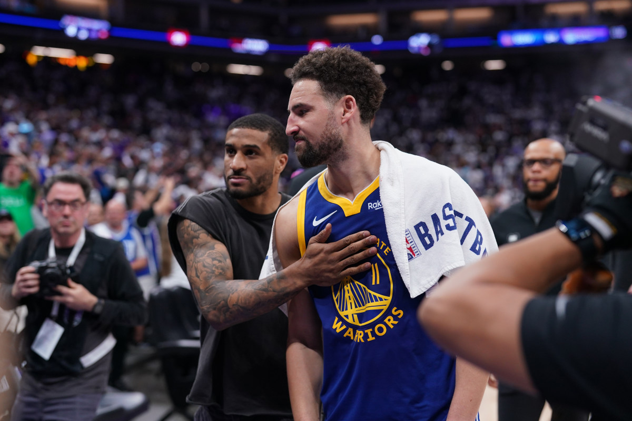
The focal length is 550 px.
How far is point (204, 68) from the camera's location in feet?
90.1

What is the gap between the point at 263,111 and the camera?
1035 inches

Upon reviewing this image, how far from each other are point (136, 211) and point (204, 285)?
220 inches

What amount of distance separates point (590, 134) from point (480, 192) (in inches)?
706

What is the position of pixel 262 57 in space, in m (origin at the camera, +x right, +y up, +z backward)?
(-2.59, 7.40, -26.52)

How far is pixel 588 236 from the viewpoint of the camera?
1005 mm

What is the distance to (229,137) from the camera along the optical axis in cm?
271

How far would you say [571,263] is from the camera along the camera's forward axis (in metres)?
1.02

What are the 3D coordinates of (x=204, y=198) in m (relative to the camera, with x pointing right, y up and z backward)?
(-0.53, 0.06, -2.58)

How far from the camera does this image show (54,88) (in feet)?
68.7

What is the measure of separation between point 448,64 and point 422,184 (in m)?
27.2

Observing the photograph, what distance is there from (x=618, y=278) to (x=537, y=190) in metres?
1.55

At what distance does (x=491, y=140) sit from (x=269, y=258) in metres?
22.7

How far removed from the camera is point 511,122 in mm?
24422

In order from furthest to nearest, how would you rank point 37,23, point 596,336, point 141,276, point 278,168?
point 37,23, point 141,276, point 278,168, point 596,336

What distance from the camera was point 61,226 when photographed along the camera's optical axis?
133 inches

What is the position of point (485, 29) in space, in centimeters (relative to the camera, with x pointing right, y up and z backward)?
(760, 812, -2461)

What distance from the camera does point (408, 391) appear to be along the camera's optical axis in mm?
1807

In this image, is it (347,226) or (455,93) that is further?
(455,93)

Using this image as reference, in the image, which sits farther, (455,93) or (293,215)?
(455,93)

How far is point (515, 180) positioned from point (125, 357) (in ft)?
53.3

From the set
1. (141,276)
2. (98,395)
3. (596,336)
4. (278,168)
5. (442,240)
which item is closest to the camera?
(596,336)

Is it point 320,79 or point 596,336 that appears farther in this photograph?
point 320,79
